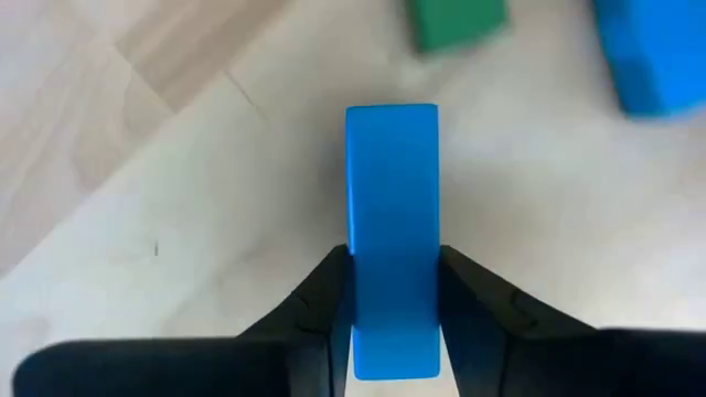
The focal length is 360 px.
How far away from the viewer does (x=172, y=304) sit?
0.124 meters

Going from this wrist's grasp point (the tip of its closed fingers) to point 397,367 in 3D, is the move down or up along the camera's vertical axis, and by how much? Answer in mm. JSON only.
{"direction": "down", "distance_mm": 25}

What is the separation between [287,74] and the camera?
0.359 feet

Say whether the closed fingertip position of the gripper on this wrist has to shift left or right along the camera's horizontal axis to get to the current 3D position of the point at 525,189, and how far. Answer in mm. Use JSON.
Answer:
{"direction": "right", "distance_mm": 47}

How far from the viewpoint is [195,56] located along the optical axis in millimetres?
108

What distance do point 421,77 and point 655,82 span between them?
0.065 metres

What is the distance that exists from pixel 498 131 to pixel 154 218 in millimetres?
116

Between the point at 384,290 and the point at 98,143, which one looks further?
the point at 98,143

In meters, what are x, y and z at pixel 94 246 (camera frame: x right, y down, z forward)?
(-0.087, 0.015, 0.119)

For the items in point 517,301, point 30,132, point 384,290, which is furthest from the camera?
point 30,132

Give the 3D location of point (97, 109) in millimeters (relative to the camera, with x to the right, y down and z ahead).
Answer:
(-80, -28, 110)

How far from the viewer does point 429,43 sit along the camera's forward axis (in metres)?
0.096

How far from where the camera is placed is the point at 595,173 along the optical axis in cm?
11.9

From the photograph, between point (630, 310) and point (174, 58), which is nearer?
point (174, 58)

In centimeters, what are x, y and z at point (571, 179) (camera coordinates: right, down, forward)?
(7.3, -0.7, 11.9)

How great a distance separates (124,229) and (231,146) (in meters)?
0.046

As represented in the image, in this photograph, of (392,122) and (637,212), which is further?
(637,212)

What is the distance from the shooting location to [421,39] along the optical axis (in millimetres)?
100

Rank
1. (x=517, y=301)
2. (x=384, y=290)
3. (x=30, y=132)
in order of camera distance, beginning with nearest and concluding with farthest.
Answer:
(x=517, y=301) < (x=384, y=290) < (x=30, y=132)

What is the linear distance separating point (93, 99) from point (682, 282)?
0.686ft

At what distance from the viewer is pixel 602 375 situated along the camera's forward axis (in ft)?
0.127

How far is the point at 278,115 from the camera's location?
0.367 ft

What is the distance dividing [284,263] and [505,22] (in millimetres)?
99

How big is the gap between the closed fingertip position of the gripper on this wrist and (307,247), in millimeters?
29

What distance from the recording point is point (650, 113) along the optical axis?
0.103 meters

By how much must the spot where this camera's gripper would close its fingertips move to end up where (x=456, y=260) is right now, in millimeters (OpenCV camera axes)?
(16, -3, -16)

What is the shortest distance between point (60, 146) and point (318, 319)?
0.106m
